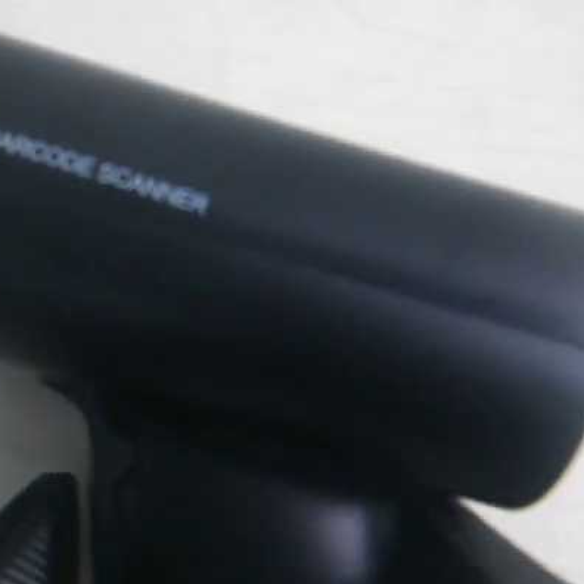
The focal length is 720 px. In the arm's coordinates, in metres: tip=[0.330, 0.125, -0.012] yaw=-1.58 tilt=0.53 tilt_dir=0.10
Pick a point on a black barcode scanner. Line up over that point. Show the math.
Black barcode scanner: at (208, 282)
Going straight down, the gripper lands at: (230, 518)
Gap right in the picture ~ -0.001 m
Gap up in the picture ~ 0.030 m
Picture right, in the arm's axes = (cos(yaw), sin(yaw)) = (cos(-1.58), sin(-1.58)) = (-0.009, -1.000)
Picture up, in the arm's axes = (-sin(yaw), cos(yaw)) = (1.000, -0.009)
Move = gap right * picture right + gap up * picture up = -0.001 * (-0.009, -1.000) + 0.030 * (1.000, -0.009) = (0.030, 0.001) m
New position = tip + move = (0.330, 0.125) + (0.030, 0.001) = (0.360, 0.126) m
Distance to move = sqrt(0.030**2 + 0.001**2) = 0.030 m
Lined up to begin with (within 0.02 m)? 0.030 >= 0.02, so no
